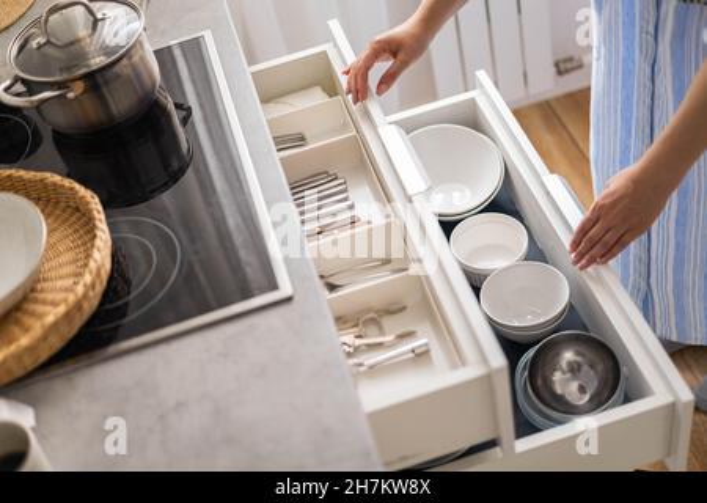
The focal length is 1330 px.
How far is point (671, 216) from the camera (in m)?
2.580
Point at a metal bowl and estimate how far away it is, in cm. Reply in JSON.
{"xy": [574, 374], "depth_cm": 225.3}
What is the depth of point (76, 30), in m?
2.200
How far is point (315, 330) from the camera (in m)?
1.915
